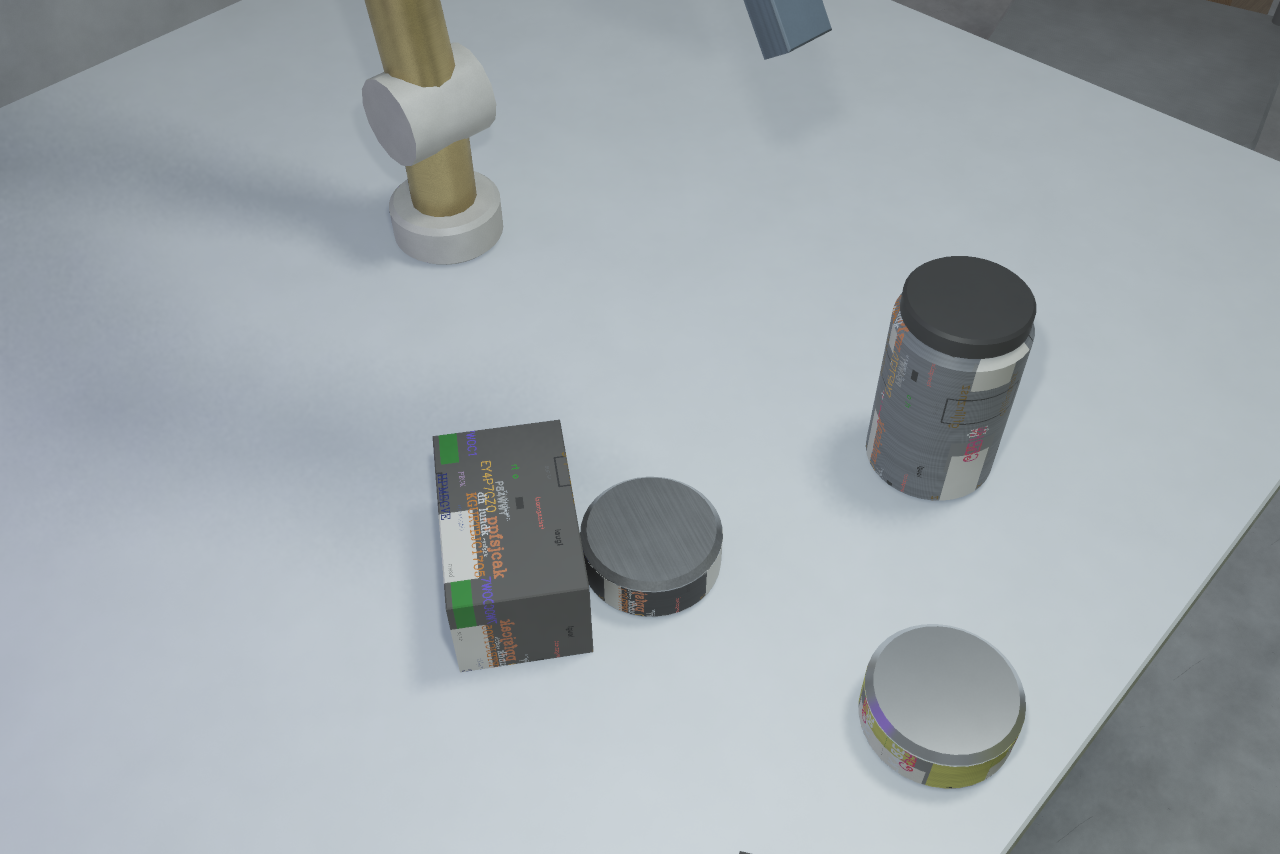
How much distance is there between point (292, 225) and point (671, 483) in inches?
16.50

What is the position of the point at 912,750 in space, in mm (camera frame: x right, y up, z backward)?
(140, -167, -621)

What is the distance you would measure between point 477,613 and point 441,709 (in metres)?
0.068

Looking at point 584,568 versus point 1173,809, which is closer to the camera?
point 584,568

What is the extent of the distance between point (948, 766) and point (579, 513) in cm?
27.3

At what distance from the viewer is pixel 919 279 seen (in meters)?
0.699

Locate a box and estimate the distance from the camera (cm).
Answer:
(511, 546), 66.7 cm

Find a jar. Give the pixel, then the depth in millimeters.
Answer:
(949, 376), 682 millimeters

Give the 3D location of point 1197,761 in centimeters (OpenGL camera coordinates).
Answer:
(74.3, -44.6, -160.5)

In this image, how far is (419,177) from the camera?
0.886 meters

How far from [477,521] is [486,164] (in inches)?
17.07

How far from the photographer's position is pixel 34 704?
0.677 m

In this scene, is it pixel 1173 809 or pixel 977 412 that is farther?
pixel 1173 809

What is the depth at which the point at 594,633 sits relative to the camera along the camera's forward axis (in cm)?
70.6

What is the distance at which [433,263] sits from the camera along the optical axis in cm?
92.2

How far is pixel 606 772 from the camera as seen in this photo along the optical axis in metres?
0.648

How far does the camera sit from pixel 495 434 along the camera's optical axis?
0.722m

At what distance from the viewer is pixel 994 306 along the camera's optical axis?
683 millimetres

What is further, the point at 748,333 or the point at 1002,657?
the point at 748,333
